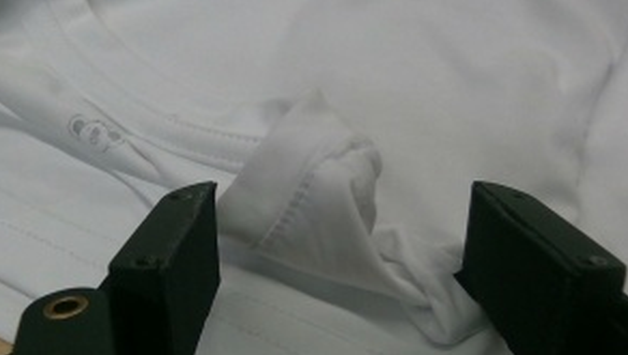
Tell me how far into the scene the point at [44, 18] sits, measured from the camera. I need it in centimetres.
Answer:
The point at [44, 18] has a depth from the camera of 14.8 centimetres.
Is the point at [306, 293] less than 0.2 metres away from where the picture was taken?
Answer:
Yes
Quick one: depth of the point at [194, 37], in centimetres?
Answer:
In camera coordinates, the point at [194, 37] has a depth of 15.9 centimetres.
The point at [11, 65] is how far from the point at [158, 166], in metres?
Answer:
The segment joining the point at [158, 166] and the point at [11, 65] has a length of 0.063 metres.
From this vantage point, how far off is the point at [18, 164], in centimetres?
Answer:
The estimated depth of the point at [18, 164] from the camera is 12.1 centimetres.
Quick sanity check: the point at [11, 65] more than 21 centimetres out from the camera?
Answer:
No
